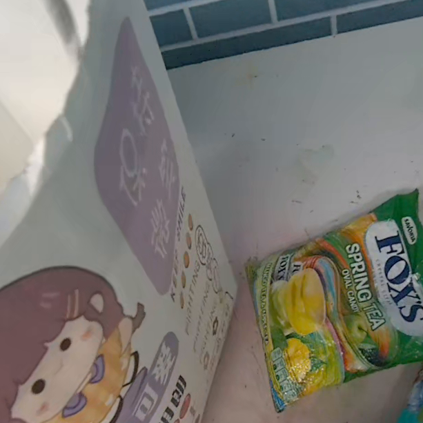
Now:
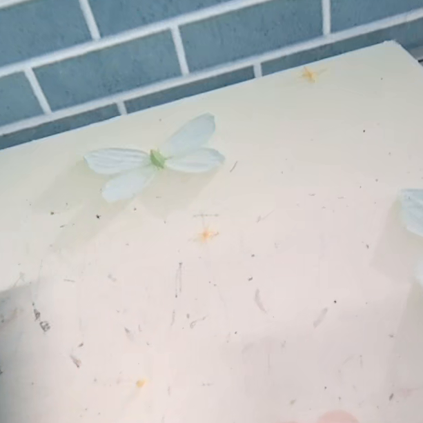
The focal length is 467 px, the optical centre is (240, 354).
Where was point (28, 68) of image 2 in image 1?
out of view
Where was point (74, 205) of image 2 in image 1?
out of view
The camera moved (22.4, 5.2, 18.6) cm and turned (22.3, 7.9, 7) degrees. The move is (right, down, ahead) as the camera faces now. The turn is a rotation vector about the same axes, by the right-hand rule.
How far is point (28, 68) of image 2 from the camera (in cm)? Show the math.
In image 1: out of view, so can't triangulate
Estimated depth: about 38.7 cm
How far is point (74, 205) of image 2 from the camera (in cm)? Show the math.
In image 1: out of view, so can't triangulate
Estimated depth: about 32.6 cm
